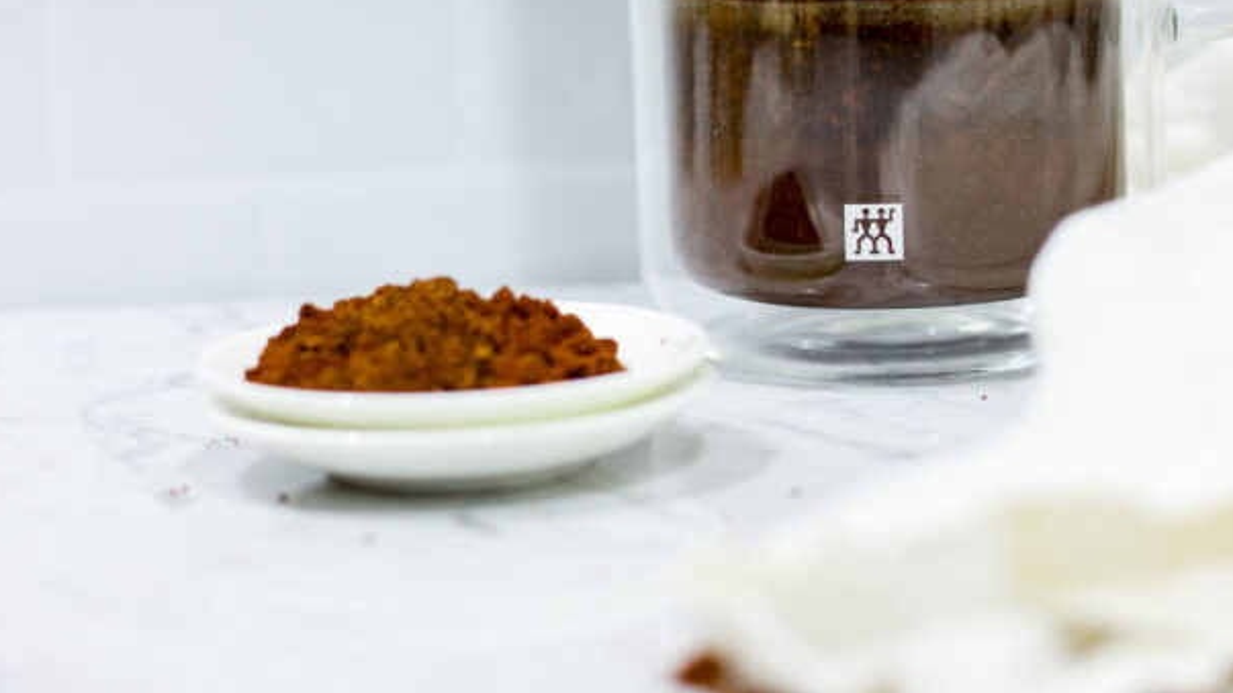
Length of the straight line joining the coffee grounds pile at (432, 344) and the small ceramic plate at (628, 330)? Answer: It's about 6 cm.
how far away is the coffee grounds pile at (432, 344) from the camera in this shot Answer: Looks like 67 cm.
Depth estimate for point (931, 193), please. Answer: Point (931, 193) sits about 73 cm away.
